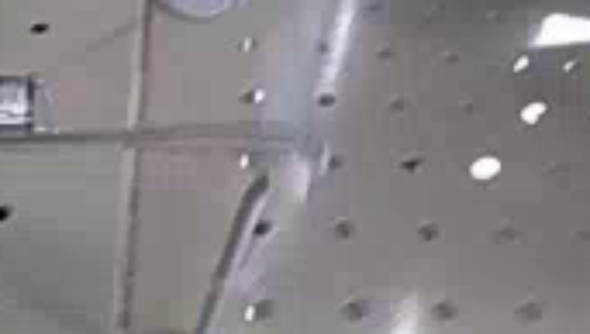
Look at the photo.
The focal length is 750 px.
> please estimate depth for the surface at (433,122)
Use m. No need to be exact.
0.29
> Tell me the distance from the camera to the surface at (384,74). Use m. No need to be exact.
0.30
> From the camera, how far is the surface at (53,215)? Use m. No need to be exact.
0.23
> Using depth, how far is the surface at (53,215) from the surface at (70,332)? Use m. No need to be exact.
0.04
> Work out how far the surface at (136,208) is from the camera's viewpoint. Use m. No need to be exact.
0.24
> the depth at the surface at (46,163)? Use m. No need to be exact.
0.25
